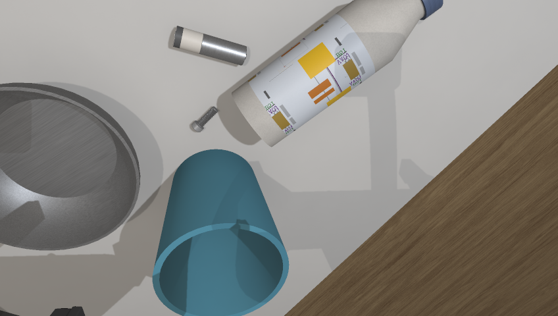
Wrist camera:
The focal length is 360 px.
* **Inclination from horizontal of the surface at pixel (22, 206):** 50°
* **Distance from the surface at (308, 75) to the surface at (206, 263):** 0.17 m
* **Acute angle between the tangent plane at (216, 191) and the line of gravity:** 4°
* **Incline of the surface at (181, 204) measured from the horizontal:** 86°
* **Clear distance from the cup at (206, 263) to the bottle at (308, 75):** 0.03 m
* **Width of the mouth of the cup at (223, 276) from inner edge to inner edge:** 0.08 m
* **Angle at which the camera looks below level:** 58°
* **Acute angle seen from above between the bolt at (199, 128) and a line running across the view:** 42°
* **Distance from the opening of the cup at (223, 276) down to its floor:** 0.10 m
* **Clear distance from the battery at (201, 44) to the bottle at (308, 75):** 0.01 m
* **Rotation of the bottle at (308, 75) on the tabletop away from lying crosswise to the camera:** 34°
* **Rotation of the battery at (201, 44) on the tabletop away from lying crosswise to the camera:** 19°
